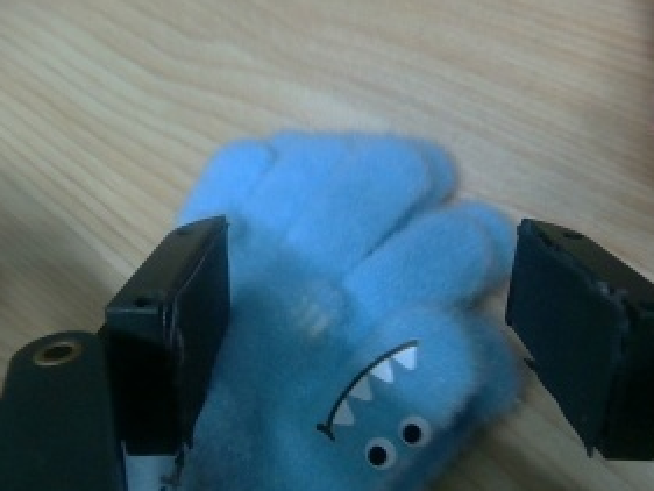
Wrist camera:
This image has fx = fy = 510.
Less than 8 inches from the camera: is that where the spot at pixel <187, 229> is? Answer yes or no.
Yes.
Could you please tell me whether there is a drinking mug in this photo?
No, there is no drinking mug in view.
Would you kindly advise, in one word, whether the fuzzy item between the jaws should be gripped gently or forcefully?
Gently
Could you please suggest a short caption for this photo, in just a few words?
Fuzzy blue monster-face glove between gripper jaws
